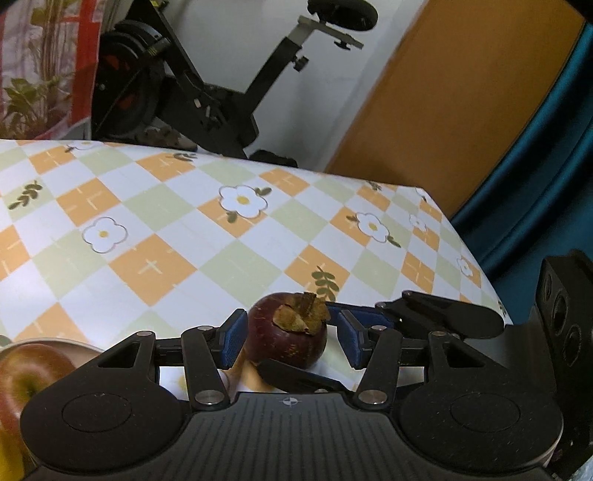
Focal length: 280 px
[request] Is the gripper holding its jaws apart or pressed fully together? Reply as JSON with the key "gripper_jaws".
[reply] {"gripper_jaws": "apart"}
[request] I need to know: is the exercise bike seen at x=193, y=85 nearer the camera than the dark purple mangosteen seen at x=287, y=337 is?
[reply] No.
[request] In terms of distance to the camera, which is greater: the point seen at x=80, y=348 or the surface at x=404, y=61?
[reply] surface at x=404, y=61
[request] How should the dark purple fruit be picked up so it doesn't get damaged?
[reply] Grip it gently around its sides, without squeezing hard or pulling on the leafy cap.
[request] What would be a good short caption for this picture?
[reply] Robot gripper reaching for a mangosteen
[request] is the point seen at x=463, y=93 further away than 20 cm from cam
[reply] Yes.
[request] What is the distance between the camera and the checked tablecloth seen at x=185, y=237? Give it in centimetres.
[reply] 24.2
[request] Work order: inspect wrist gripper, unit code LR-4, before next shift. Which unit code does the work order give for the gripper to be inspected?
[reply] The work order gives the unit code LR-4.
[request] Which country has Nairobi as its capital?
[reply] Kenya
